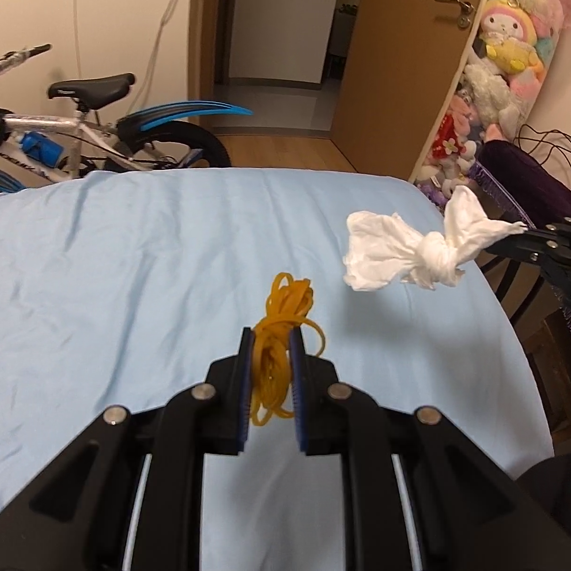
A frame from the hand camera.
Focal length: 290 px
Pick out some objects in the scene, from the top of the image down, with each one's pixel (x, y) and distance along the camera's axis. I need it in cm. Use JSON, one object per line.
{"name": "plush toy", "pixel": [491, 95], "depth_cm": 48.2}
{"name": "plush toy", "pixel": [461, 112], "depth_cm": 58.6}
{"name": "plush toy", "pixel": [446, 144], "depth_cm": 67.3}
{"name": "plush toy", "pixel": [467, 159], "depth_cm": 64.4}
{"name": "plush toy", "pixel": [436, 195], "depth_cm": 78.3}

